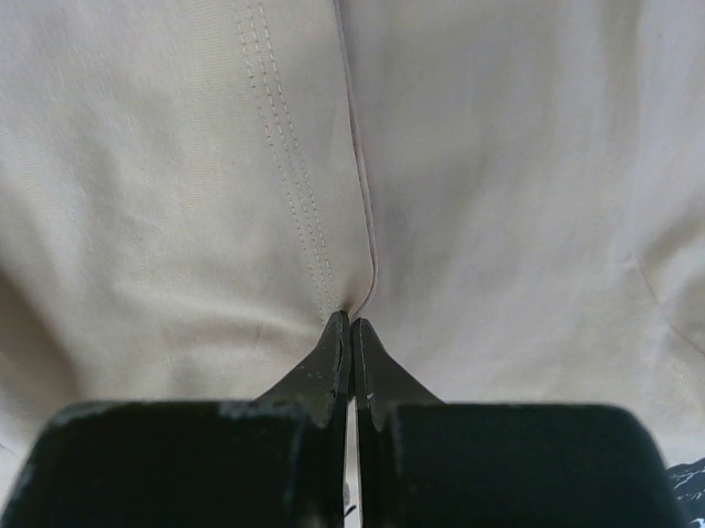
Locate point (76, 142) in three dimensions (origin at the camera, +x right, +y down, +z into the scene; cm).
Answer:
(-7.8, -3.5, 11.9)

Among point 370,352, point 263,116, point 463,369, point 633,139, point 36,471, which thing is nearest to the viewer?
point 36,471

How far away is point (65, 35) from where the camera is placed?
0.108m

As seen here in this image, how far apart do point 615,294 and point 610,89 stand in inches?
3.39

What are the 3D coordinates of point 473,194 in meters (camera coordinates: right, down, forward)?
(0.040, -0.026, 0.149)

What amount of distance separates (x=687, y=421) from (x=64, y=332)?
24.6 cm

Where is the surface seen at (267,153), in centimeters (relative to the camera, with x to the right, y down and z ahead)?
(-2.7, -3.5, 13.1)

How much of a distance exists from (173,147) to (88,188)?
28mm

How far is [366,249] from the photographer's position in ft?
0.493

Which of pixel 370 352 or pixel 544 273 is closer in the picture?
pixel 370 352

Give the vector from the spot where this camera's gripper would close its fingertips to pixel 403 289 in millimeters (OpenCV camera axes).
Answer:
(19, -12, 11)

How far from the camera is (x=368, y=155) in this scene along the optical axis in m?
0.136

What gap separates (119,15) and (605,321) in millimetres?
205

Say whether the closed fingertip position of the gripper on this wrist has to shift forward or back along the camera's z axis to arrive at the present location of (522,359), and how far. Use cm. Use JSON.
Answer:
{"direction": "forward", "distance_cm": 4.3}

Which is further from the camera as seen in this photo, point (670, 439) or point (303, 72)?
point (670, 439)

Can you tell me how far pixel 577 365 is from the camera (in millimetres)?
193

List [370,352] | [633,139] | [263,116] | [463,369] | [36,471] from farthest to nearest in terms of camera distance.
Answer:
[463,369]
[633,139]
[263,116]
[370,352]
[36,471]

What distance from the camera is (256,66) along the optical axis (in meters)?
0.119

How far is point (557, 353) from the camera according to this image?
0.636 ft

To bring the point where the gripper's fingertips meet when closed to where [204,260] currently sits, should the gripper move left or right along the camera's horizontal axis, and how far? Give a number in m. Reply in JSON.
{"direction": "left", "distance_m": 0.048}

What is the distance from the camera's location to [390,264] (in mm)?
155

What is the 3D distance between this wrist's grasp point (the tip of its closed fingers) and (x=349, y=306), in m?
0.012

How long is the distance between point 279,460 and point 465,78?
5.00 inches

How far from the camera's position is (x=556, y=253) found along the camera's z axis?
0.167 m

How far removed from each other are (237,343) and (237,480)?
0.133 metres

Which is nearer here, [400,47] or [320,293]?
[400,47]

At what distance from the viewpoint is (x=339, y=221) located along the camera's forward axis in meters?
0.144
